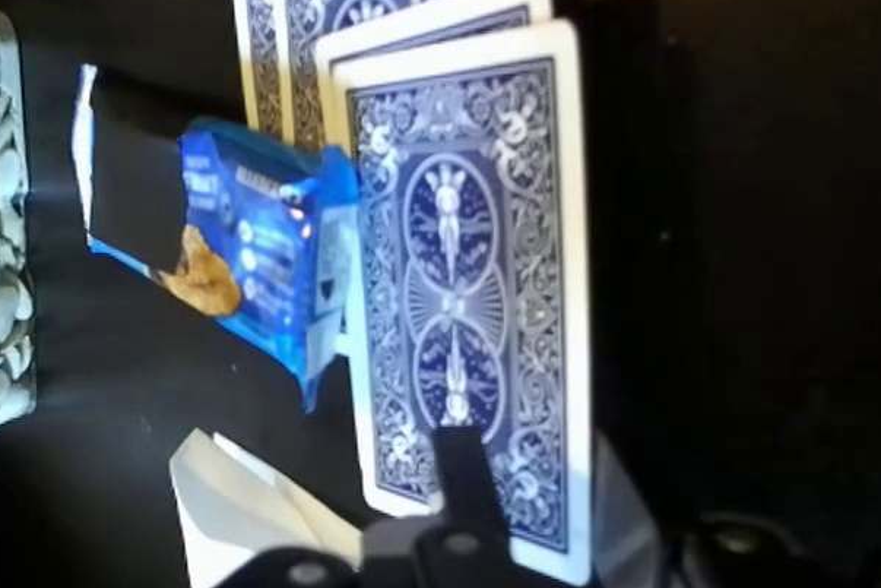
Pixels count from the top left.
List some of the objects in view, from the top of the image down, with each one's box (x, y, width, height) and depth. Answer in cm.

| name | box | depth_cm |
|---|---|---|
| blue playing card | [333, 22, 259, 562] | 19.3 |
| blue snack wrapper | [156, 118, 202, 294] | 22.6 |

